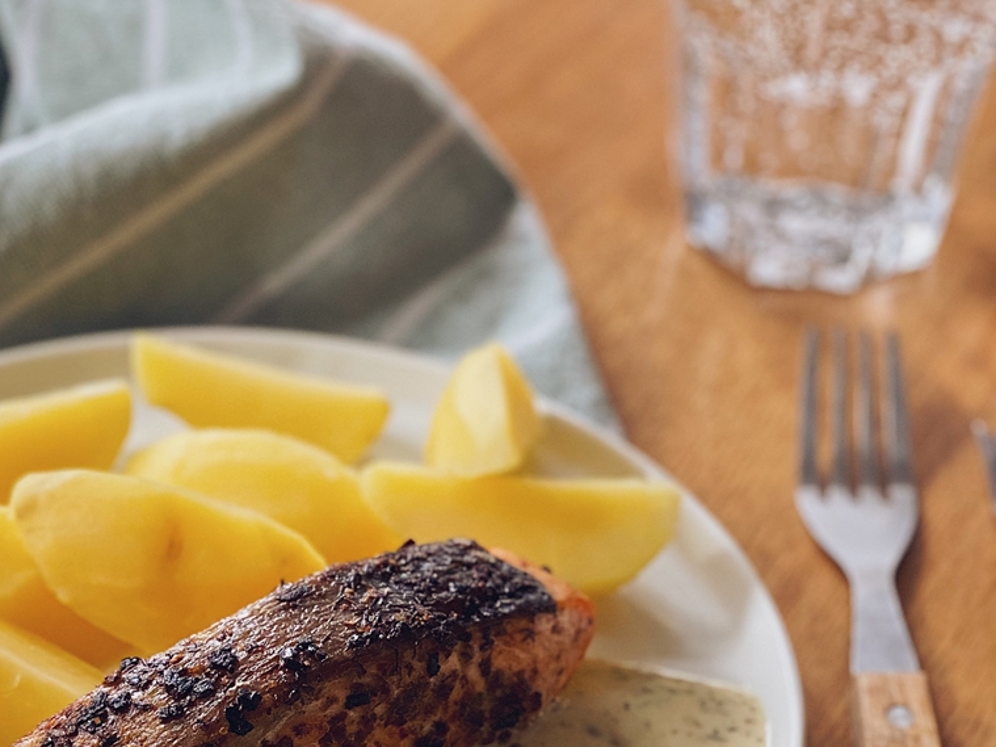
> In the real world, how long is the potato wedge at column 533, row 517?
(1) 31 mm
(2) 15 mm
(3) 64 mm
3
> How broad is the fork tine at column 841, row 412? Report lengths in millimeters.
3 mm
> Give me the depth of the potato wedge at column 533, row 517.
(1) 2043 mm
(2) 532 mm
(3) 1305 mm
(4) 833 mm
2
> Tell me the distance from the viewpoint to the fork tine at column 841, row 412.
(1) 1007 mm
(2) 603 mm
2
